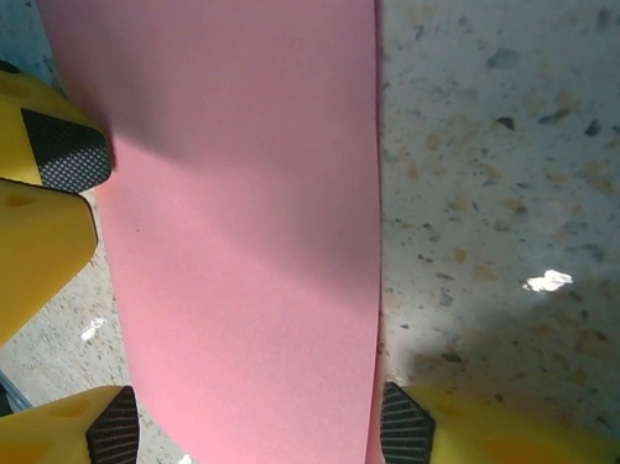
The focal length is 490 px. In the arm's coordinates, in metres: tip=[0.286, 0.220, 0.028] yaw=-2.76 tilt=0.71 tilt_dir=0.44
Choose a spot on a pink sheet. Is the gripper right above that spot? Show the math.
Pink sheet: at (217, 45)
Where the gripper would land: (323, 348)
Offset right in the picture ≈ -0.027 m
Offset up in the picture ≈ 0.061 m
Picture right, in the arm's axes = (cos(yaw), sin(yaw)) = (cos(-2.76), sin(-2.76)) = (-0.928, -0.372)
Picture up, in the arm's axes = (-sin(yaw), cos(yaw)) = (0.372, -0.928)
Move = offset right · picture right + offset up · picture up = -0.027 · (-0.928, -0.372) + 0.061 · (0.372, -0.928) = (0.048, -0.047) m
Target = tip + move = (0.286, 0.220) + (0.048, -0.047) = (0.334, 0.173) m
Length of the move = √(0.048² + (-0.047)²) = 0.067 m
Lined up (within 0.02 m)? 0.067 ≥ 0.02, so no
